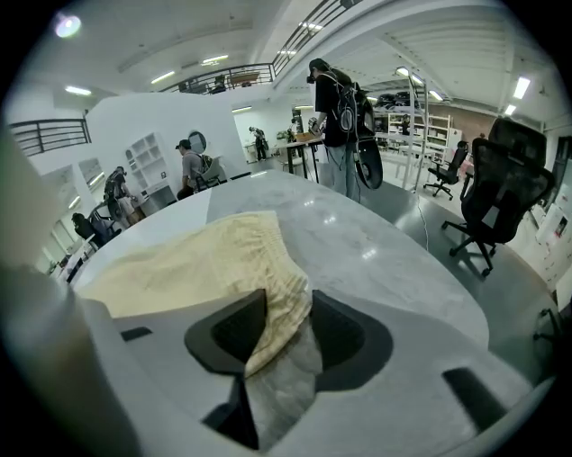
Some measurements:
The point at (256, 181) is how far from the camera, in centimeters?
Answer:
41 centimeters
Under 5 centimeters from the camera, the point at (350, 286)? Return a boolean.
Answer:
false
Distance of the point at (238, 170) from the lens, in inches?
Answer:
136 inches
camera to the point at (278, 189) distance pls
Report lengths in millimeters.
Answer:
318 millimeters
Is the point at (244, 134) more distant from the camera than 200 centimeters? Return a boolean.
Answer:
true
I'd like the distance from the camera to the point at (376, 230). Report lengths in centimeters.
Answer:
16 centimeters
